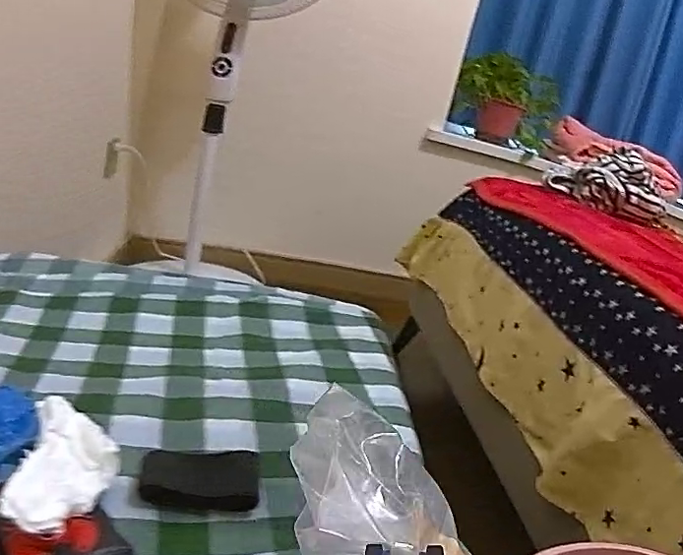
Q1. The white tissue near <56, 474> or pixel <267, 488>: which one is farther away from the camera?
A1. pixel <267, 488>

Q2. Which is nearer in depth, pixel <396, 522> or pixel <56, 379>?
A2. pixel <396, 522>

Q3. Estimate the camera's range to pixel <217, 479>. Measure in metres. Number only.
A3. 0.306

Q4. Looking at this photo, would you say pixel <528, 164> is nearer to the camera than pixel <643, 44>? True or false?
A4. true

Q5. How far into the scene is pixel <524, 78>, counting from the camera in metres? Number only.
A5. 1.807

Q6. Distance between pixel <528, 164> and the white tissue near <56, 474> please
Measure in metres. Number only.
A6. 1.593

